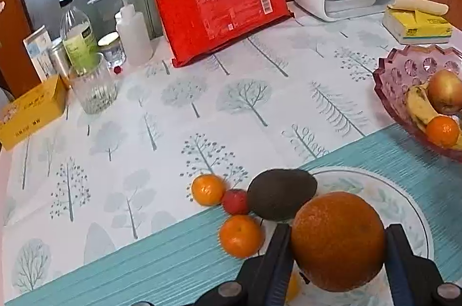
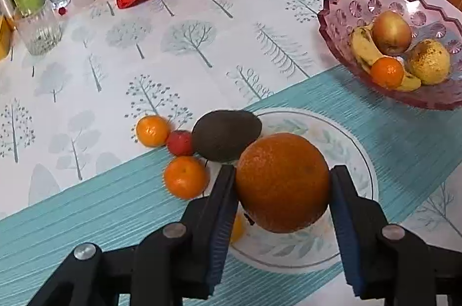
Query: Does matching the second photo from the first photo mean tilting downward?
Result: Yes.
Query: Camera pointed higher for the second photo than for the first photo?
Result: No.
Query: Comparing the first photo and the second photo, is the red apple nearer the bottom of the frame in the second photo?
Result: No.
